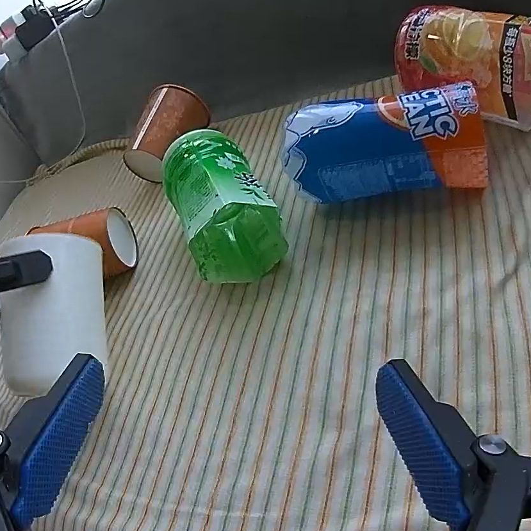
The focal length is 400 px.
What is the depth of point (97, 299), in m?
0.234
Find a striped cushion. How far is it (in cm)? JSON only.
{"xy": [239, 494], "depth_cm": 16.5}
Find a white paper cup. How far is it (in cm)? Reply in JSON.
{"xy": [50, 321], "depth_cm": 20.5}
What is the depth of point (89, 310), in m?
0.224
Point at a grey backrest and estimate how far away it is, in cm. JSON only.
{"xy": [282, 6], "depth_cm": 35.6}
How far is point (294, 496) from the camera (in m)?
0.153
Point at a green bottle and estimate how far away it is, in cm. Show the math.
Pixel: (228, 217)
Endpoints: (181, 223), (263, 189)
Apparent span = sqrt((263 - 181)**2 + (223 - 189)**2) = 89 px
True span ~ 5.2 cm
Distance from the camera = focal length * true span / apparent span = 400 * 5.2 / 89 = 23.4 cm
